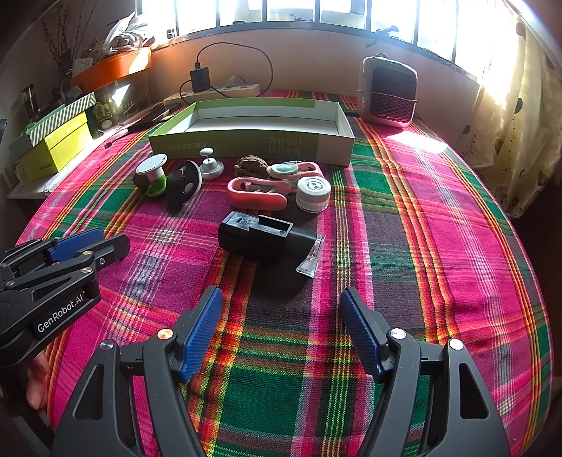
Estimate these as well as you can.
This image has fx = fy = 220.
small heater (x, y): (388, 91)
small white knob pixel: (211, 163)
